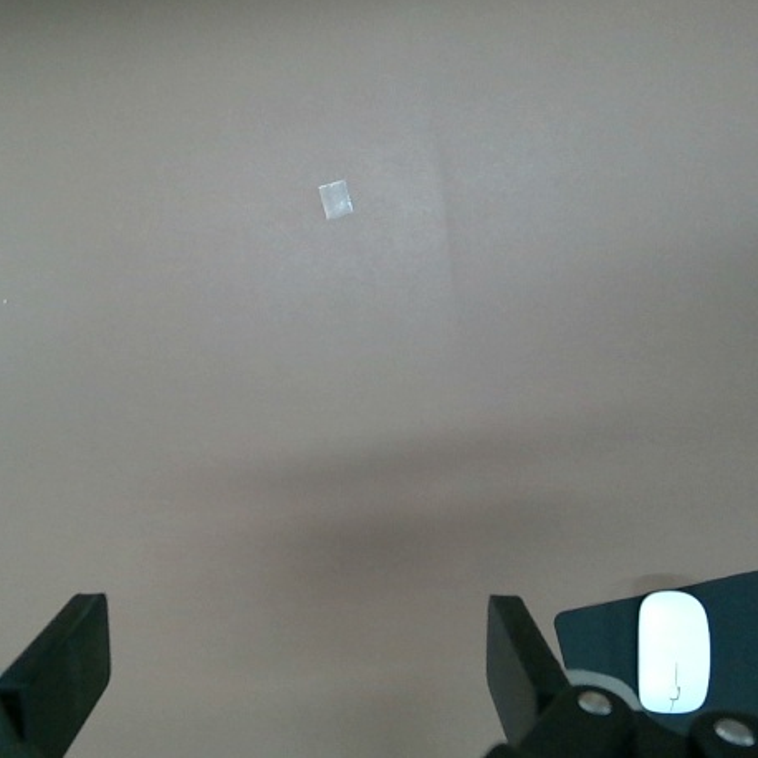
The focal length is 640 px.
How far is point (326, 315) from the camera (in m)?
0.571
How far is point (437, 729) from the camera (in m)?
0.600
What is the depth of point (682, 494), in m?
0.554
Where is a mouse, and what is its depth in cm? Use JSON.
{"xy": [674, 624], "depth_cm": 54.5}
